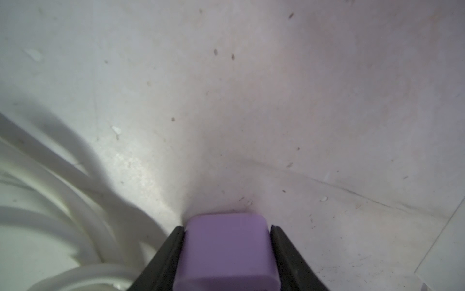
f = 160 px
gap between jaw tips and the purple plug at (226,254)?
(1) 34 mm
(2) 19 mm
2
